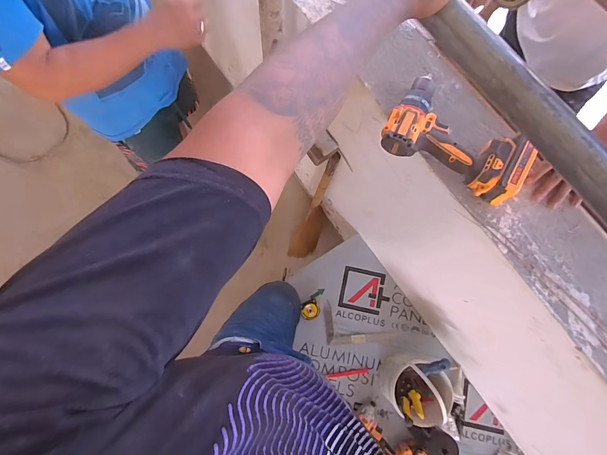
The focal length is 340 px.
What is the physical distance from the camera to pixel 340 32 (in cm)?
32.3

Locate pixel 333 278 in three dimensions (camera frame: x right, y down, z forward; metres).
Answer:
(0.108, 0.186, 1.236)

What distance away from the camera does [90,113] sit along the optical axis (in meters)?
0.839

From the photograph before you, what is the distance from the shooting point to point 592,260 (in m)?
0.597

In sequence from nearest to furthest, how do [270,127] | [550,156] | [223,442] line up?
[223,442] → [270,127] → [550,156]

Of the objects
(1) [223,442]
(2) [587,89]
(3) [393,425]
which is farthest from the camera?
(3) [393,425]

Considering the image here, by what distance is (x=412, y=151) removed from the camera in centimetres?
58.9

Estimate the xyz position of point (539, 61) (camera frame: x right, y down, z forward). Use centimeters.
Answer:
(69.3, -48.8, 101.0)

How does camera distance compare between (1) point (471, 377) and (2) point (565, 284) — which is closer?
(2) point (565, 284)

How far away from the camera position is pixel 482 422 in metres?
1.145

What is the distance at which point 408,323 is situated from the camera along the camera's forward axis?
3.952 ft

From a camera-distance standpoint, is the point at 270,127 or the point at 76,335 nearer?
the point at 76,335

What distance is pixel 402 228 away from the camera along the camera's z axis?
921 mm

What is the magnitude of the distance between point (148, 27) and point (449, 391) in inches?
45.52

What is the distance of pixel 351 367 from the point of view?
1.182 meters

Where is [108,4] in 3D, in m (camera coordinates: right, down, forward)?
(-0.387, -0.444, 0.681)

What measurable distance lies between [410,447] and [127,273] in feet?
3.956

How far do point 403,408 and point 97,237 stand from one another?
3.427ft

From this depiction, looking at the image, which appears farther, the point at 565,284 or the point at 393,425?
the point at 393,425

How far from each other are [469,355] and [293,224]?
85.3 centimetres

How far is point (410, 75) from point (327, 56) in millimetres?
430

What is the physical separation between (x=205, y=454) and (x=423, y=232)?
0.724m

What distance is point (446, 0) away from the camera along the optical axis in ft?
1.292
